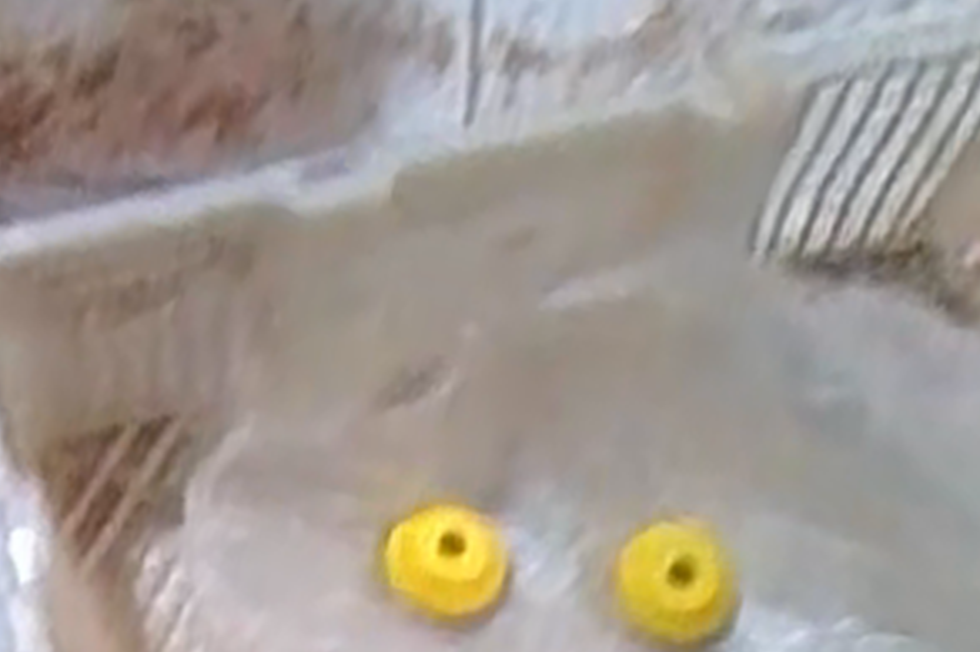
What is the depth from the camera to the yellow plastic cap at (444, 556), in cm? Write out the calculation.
Opposite edges: (378, 563), (511, 563)
True size across the view ≈ 5.6 cm
Apparent size = 511 − 378 = 133 px
Focal length ≈ 2080 px
Distance from the camera = focal length × true size / apparent size = 2080 × 5.6 / 133 = 87.6 cm
